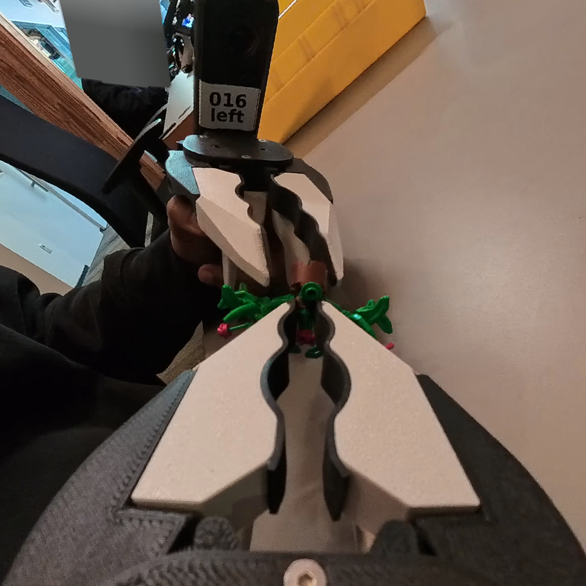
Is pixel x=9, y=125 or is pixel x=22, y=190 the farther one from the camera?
pixel x=22, y=190
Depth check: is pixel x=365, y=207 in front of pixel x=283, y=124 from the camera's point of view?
yes
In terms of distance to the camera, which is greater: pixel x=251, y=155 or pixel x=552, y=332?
pixel x=251, y=155
